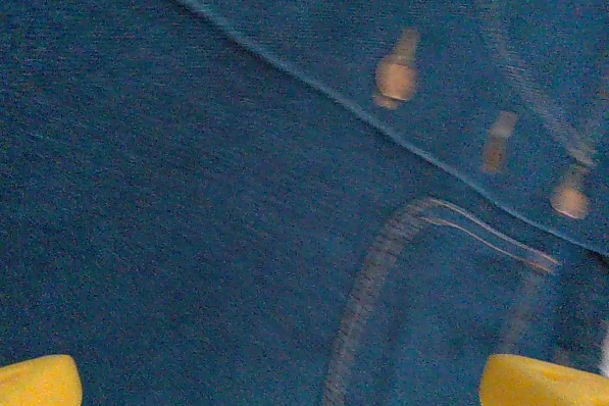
How far from the tips of my gripper is the pocket at [447, 295]? Report lengths in inches. Roughly is fine. Answer in a sentence.
The gap from the gripper tips to the pocket at [447, 295] is around 5 inches.
